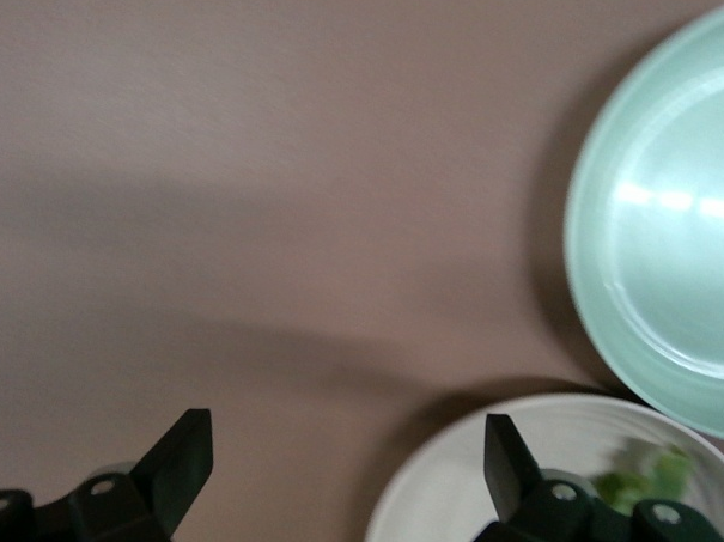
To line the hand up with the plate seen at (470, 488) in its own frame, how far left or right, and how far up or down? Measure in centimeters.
5.9cm to the right, 6.4cm down

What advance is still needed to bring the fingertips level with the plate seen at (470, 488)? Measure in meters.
0.071m

